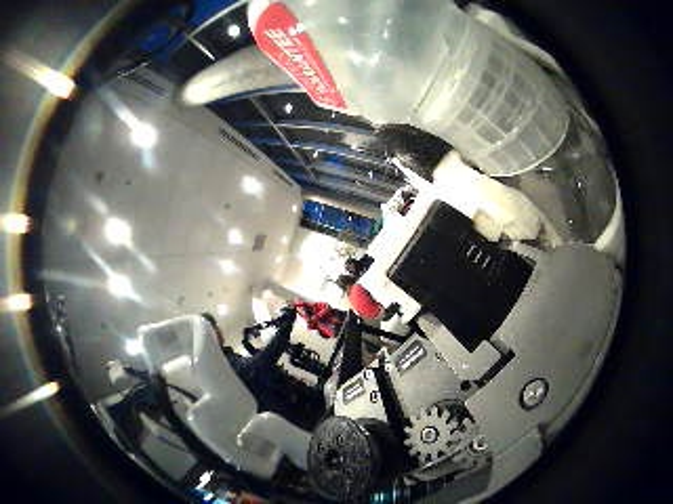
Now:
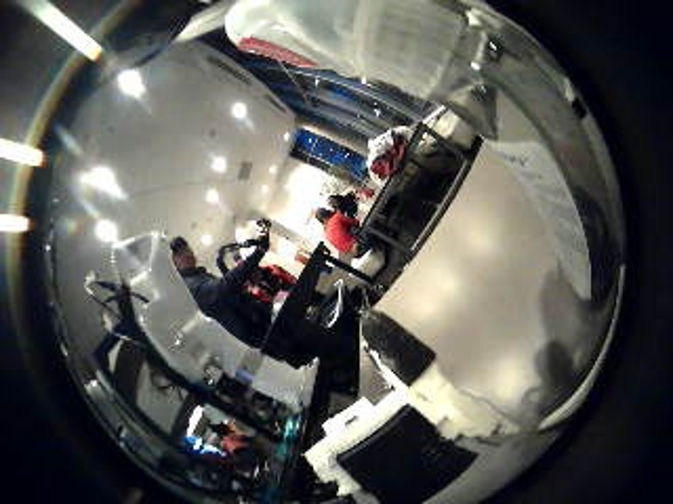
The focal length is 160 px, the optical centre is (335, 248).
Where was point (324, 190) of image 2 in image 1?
[336, 255]
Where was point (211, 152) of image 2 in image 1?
[226, 223]
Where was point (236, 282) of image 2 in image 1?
[270, 361]
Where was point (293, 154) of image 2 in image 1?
[302, 224]
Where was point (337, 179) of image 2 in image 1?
[347, 244]
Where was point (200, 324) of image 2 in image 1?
[264, 422]
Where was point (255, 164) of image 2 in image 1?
[269, 236]
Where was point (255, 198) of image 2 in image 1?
[270, 268]
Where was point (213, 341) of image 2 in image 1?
[282, 438]
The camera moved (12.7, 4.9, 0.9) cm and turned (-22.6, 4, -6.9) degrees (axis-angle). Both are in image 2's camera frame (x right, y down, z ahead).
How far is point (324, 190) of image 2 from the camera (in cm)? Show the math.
In image 1: (336, 255)
Lens distortion: small
Corrected for the turn = (336, 255) rotated by (22.6, -4, 6.9) degrees = (328, 189)
Shift in x = 328 - 324 = 4 px, too small to triangulate
Depth: about 614.2 cm
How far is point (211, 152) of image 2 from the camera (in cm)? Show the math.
In image 1: (226, 223)
Lens distortion: too large to triangulate
Depth: about 283.0 cm
